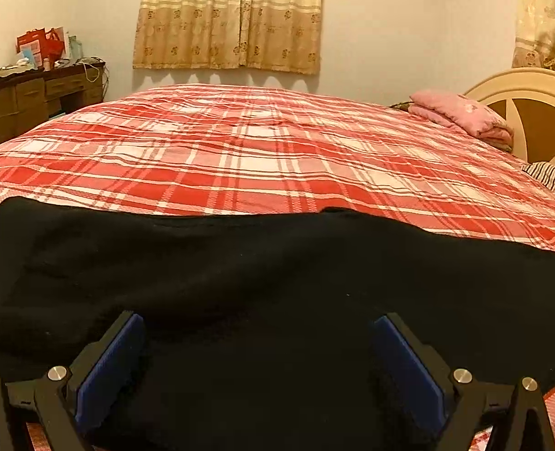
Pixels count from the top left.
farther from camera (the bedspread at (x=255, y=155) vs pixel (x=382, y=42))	pixel (x=382, y=42)
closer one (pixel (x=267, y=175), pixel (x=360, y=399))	pixel (x=360, y=399)
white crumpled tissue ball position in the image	white crumpled tissue ball not found
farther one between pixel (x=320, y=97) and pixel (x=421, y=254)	pixel (x=320, y=97)
